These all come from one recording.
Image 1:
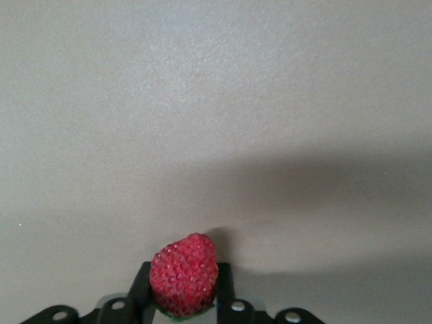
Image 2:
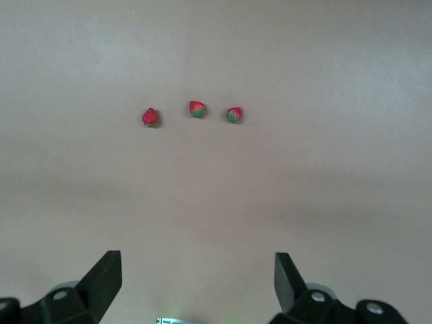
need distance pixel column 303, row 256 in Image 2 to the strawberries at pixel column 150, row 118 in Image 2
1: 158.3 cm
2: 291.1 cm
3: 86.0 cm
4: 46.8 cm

4

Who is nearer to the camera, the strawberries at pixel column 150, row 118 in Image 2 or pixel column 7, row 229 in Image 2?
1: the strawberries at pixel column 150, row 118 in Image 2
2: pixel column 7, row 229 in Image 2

1

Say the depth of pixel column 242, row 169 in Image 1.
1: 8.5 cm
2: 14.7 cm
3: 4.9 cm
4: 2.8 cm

2

